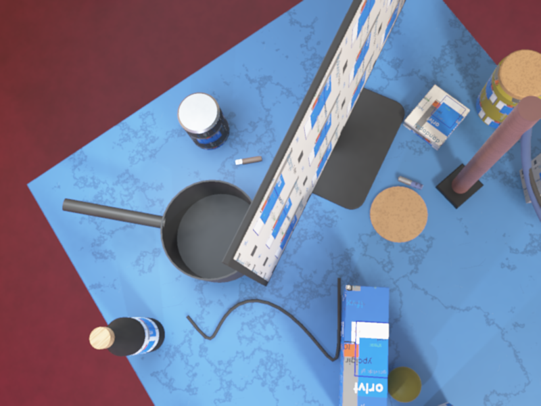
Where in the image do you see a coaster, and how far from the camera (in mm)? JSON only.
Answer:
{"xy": [398, 214], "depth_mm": 1067}

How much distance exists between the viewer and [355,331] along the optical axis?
0.76 meters

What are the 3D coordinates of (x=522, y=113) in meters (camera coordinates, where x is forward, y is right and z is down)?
(0.677, 0.283, -0.101)

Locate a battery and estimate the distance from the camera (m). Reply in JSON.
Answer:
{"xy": [410, 183], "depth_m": 1.070}

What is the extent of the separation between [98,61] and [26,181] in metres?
0.46

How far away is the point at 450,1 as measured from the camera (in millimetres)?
1917

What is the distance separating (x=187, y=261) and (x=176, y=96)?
12.58 inches

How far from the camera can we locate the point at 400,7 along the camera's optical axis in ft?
3.32

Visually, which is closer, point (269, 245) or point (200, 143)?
point (269, 245)

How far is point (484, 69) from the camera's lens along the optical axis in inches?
43.59

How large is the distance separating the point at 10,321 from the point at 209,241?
3.519ft

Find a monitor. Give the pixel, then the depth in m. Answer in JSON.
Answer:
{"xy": [320, 140], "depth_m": 0.831}

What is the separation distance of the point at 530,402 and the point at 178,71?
1.43 meters

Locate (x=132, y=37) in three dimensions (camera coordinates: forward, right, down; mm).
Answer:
(2005, -458, -550)

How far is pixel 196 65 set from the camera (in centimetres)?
196.2

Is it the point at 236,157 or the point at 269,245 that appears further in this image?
the point at 236,157

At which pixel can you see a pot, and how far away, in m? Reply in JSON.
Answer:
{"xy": [189, 226], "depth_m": 1.101}

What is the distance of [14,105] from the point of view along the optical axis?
6.562 feet

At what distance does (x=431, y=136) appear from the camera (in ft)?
3.49

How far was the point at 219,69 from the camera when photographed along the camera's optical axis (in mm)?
1160

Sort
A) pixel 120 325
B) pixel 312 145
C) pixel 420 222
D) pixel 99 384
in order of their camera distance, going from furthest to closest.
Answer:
pixel 99 384 → pixel 420 222 → pixel 120 325 → pixel 312 145
